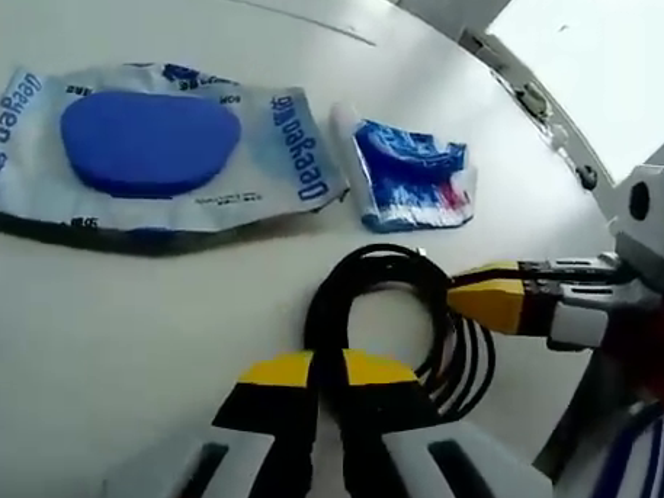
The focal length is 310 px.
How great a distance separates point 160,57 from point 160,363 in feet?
0.70

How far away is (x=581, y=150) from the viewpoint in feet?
5.14

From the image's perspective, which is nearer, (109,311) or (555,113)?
(109,311)

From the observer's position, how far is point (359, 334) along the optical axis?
0.15 meters

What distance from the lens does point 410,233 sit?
0.21 meters

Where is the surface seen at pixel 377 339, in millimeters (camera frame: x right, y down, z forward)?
(24, 48, 158)

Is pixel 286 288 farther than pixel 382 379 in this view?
Yes

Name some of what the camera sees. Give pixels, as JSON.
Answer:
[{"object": "coiled black cable", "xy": [390, 323]}, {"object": "white bench", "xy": [29, 323]}]

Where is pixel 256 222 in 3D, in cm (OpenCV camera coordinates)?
(-3.9, -1.3, 15.6)

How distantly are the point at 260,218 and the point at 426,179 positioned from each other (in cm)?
15.3

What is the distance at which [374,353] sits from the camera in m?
0.15

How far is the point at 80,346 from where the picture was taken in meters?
0.09

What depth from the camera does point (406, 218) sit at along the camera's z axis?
21.0cm

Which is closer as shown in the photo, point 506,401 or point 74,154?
point 74,154

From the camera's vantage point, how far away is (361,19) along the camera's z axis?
467mm

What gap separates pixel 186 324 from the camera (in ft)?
0.38

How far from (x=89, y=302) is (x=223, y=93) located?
0.495ft

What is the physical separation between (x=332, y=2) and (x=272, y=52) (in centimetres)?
36.4
